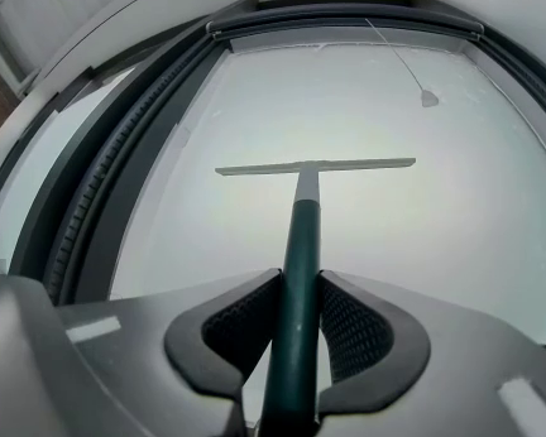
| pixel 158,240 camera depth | 0.241 metres |
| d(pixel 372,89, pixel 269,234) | 0.318 metres |
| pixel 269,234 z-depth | 0.212 metres |
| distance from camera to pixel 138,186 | 0.269 metres |
